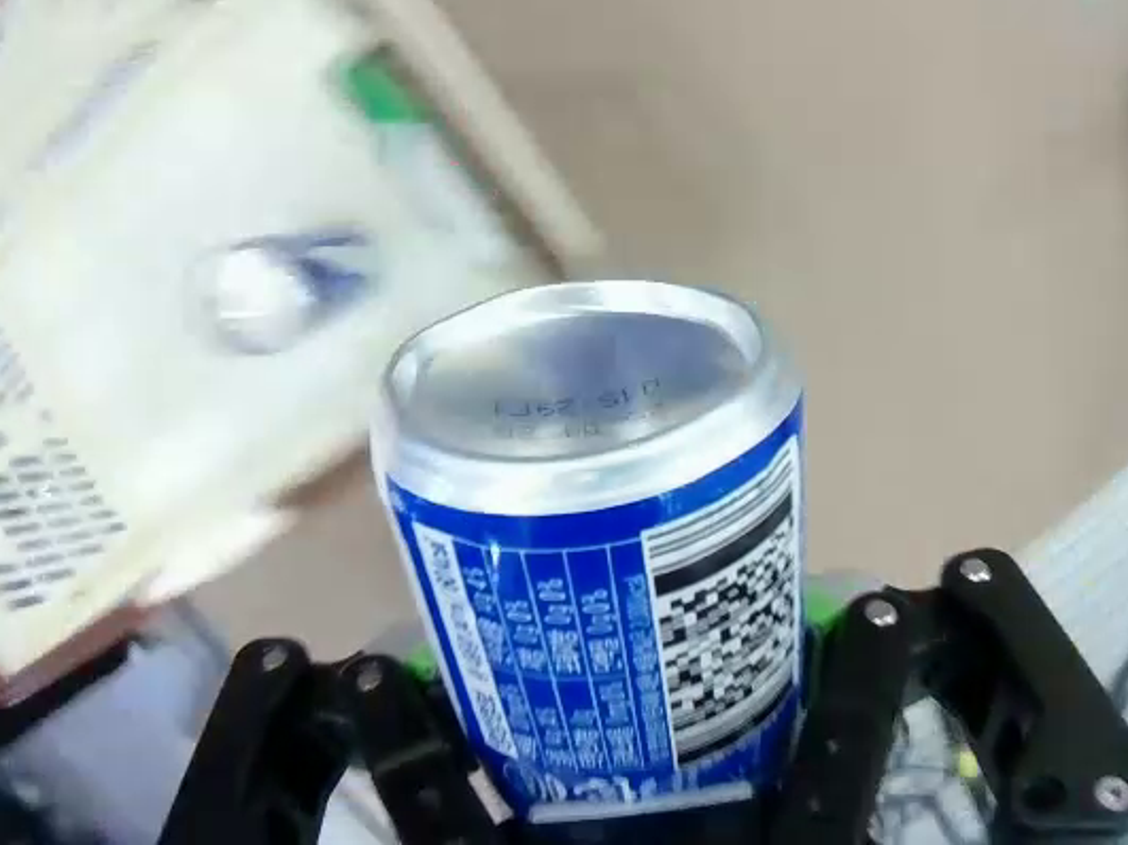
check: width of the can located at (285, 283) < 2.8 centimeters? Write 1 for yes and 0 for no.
0
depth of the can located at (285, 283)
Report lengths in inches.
17.5
